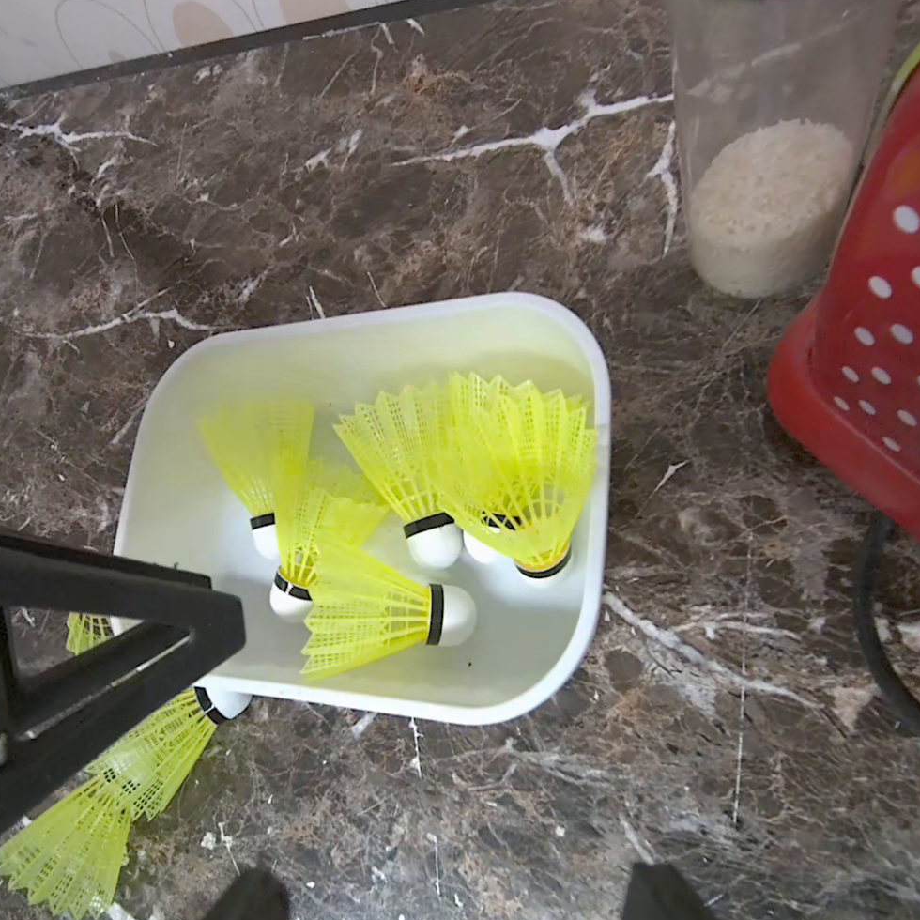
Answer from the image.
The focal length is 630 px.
Question: If pixels are streamed from the bottom row upward, does the marble arrive before the shuttlecock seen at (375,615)?
a. no b. yes
Answer: a. no

Question: Scanning the photo bottom row first and moving up, which gets encountered later, the shuttlecock or the marble?
a. the marble b. the shuttlecock
Answer: a. the marble

